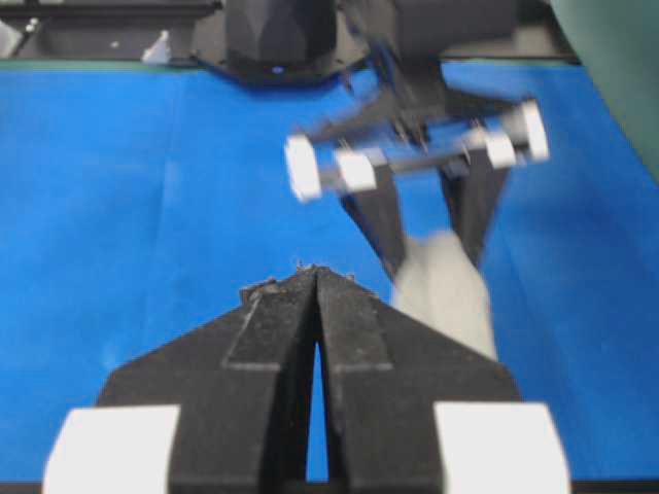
farther from camera: the surface at (651,40) or the surface at (140,276)?
1. the surface at (651,40) 2. the surface at (140,276)
1. the surface at (651,40)
Give me the range from the camera to the surface at (287,89).
1. 128 centimetres 2. 71 centimetres
2. 71 centimetres
Can you tell if the surface at (597,184) is closer to the camera than the surface at (130,19)?
1. Yes 2. No
1. Yes
Any idea how far the surface at (651,40) is from the surface at (512,369)?
1. 38 centimetres 2. 18 centimetres 3. 26 centimetres 4. 12 centimetres
1. 38 centimetres
